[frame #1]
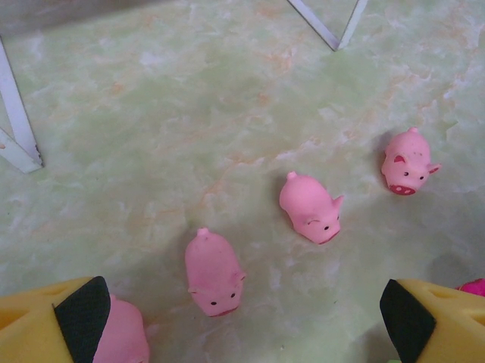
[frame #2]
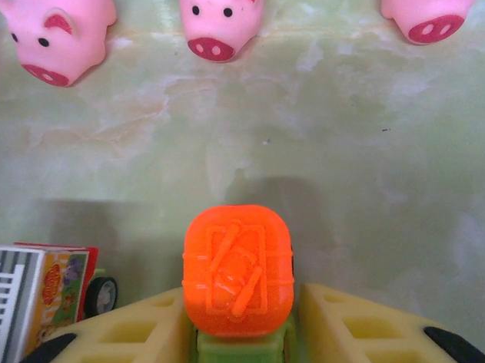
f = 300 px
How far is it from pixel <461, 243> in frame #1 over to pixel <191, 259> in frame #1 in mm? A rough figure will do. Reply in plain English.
About 190 millimeters apart.
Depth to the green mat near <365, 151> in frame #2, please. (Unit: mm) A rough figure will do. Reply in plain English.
Its depth is about 106 millimeters.
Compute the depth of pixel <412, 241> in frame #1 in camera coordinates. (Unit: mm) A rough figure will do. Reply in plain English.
That's 209 millimeters.
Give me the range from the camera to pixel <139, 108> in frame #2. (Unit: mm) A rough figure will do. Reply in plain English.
118 millimeters from the camera.
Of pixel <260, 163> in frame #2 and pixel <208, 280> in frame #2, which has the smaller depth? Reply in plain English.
Pixel <208, 280> in frame #2 is closer to the camera.
